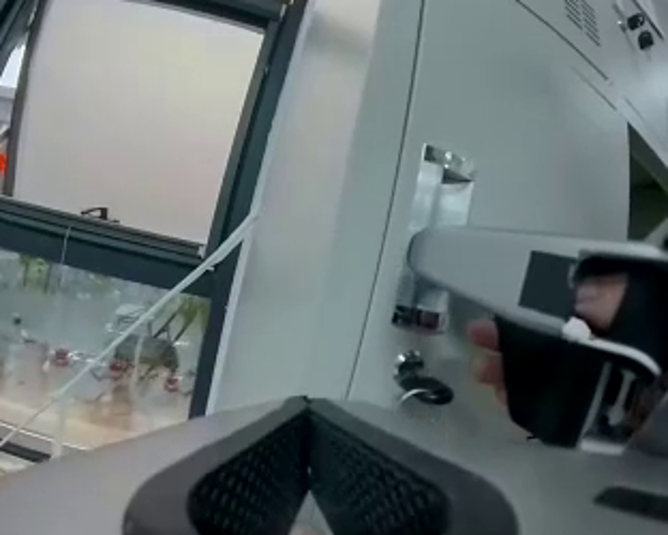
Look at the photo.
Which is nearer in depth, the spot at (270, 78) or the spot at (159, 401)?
the spot at (270, 78)
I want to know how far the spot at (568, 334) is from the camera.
0.091m
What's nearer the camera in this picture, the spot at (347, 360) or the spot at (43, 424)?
the spot at (347, 360)
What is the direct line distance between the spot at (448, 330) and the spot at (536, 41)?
0.257m
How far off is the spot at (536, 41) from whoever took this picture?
0.220m
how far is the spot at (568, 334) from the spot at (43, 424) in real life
1.309m
